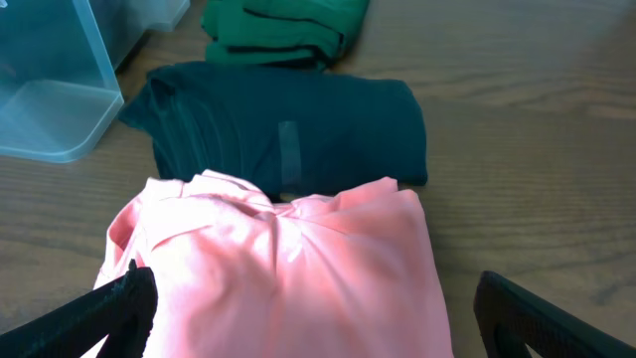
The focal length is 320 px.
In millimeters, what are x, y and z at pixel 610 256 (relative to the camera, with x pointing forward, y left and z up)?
(223, -206, -55)

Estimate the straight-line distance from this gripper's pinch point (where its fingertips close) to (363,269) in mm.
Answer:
69

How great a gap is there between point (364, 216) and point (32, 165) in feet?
0.761

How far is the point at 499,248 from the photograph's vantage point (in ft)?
0.718

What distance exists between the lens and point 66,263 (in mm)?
189

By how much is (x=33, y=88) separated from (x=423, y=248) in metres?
0.321

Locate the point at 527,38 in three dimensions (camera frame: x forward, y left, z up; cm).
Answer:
(37.4, -24.9, 16.3)

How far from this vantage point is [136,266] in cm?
16.1

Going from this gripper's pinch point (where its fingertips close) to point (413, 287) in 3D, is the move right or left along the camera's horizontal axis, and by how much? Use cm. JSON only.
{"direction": "right", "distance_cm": 4.9}

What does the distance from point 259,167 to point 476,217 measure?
0.157 m

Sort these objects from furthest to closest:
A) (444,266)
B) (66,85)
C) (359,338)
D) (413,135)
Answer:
(66,85)
(413,135)
(444,266)
(359,338)

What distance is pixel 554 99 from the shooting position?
12.39 inches

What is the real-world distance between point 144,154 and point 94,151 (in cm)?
3.6

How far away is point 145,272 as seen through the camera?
91 millimetres

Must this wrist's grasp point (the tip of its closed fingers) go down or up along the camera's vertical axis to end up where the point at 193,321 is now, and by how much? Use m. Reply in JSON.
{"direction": "down", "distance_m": 0.028}

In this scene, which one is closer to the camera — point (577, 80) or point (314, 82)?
point (314, 82)

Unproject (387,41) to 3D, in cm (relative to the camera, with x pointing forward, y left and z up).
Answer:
(34.4, -7.7, 14.6)

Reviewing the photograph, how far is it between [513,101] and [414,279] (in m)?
0.238

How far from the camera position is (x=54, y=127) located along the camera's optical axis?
24.0 cm

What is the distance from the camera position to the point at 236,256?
0.158 m

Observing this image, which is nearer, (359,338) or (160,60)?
(359,338)

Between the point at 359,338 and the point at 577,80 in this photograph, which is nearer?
the point at 359,338

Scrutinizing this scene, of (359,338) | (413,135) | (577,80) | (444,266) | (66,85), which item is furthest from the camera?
(577,80)

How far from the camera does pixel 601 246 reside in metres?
0.227

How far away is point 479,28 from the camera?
1.235ft

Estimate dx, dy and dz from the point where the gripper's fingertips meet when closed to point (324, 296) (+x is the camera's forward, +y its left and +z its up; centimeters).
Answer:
(5.9, -0.5, -2.2)

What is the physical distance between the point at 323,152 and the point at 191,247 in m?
0.103
